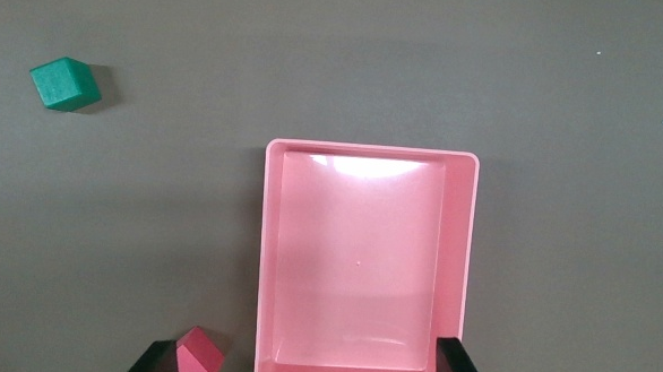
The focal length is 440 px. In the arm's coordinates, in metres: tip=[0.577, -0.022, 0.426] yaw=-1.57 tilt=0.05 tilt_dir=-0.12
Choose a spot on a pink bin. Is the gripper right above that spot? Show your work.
Pink bin: at (368, 235)
Where the gripper would land: (323, 210)
Error right in the picture ≈ 0.060 m
Error up in the picture ≈ -0.035 m
Picture right, in the arm's axes = (cos(yaw), sin(yaw)) = (cos(-1.57), sin(-1.57)) = (0.001, -1.000)
Picture up, in the arm's axes = (-sin(yaw), cos(yaw)) = (1.000, 0.001)
Move = error right × picture right + error up × picture up = 0.060 × (0.001, -1.000) + (-0.035) × (1.000, 0.001) = (-0.035, -0.060) m
Target = tip + move = (0.577, -0.022) + (-0.035, -0.060) = (0.542, -0.082) m
Distance to move = √((-0.035)² + (-0.060)²) = 0.069 m
Lined up (within 0.02 m)? 0.069 ≥ 0.02, so no
